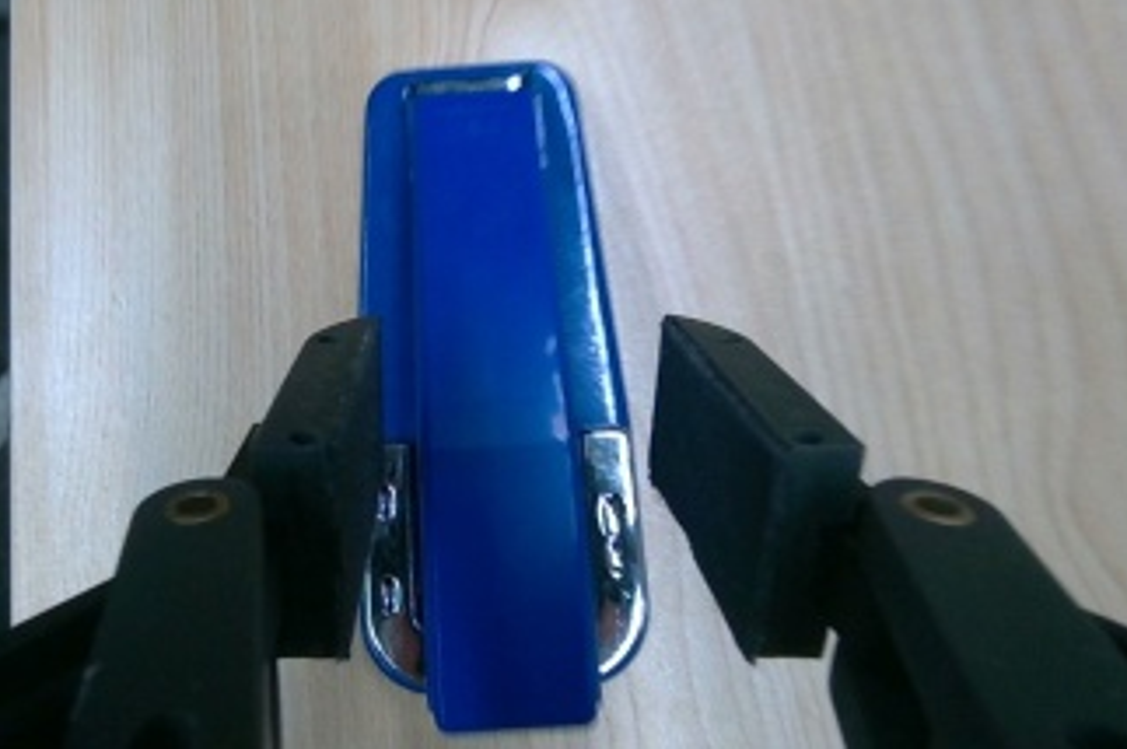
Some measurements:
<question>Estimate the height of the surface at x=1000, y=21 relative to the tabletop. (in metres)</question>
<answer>It's 0.000 m up.</answer>
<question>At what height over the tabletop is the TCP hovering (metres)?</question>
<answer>The tips are 0.054 m up.</answer>
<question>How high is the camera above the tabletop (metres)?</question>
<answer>The camera is at 0.165 m.</answer>
